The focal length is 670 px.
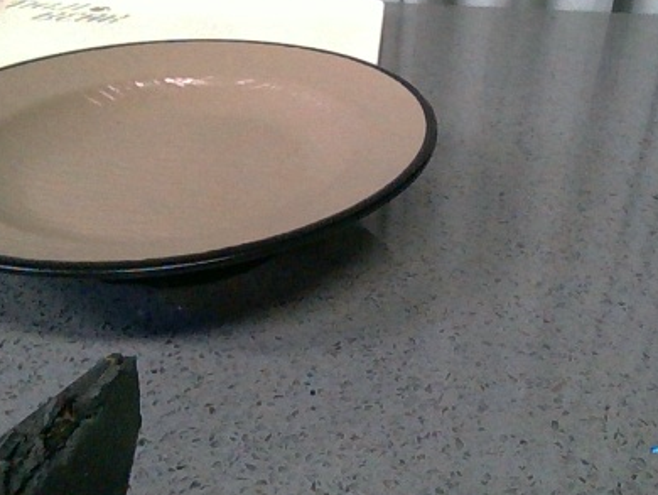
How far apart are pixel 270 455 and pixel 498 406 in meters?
0.07

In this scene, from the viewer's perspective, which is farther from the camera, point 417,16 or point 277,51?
point 417,16

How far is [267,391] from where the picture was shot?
0.707 feet

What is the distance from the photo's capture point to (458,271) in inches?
10.78

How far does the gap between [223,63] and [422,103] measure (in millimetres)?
132

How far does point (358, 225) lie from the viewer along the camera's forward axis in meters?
0.30

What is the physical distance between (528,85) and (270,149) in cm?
23.7

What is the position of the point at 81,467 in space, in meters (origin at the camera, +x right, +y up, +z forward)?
(-0.030, -0.027, 0.084)

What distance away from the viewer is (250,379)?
0.722 ft

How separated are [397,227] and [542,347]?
9.2 cm

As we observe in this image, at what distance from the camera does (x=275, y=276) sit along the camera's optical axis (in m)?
0.27

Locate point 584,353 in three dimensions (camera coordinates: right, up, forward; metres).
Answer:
(0.088, -0.037, 0.231)

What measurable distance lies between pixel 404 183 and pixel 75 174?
16.1cm

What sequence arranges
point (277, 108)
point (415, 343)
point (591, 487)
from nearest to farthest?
point (591, 487)
point (415, 343)
point (277, 108)

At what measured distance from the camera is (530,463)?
0.627ft

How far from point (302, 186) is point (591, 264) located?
0.13 m

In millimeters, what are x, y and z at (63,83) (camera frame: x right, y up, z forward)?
(-134, 83, 339)

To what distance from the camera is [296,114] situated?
34.3 cm

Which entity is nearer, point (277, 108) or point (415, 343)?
point (415, 343)

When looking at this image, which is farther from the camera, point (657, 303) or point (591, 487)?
point (657, 303)

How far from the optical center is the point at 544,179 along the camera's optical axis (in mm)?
345

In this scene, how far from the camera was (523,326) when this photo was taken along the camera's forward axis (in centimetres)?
24.3

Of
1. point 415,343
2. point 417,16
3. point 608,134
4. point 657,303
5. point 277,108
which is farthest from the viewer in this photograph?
point 417,16
